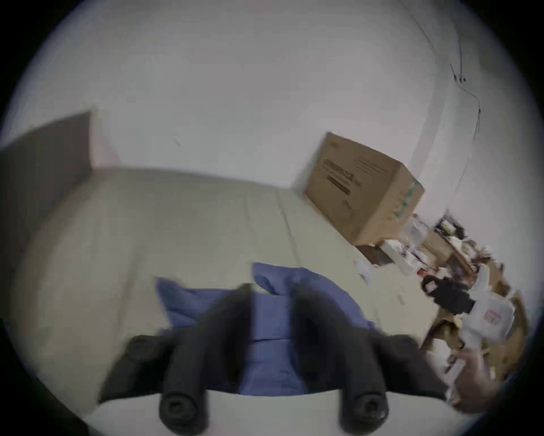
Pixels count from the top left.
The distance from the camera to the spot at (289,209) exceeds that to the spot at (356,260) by two hundred twenty-one millimetres.
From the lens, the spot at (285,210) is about eight hundred sixty-three millimetres away.
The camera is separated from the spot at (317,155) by one thousand eighty-two millimetres.
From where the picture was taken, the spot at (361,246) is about eight hundred twenty-seven millimetres away.
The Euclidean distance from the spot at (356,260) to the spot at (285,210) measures four hundred forty-six millimetres.
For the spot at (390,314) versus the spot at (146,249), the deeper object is the spot at (390,314).
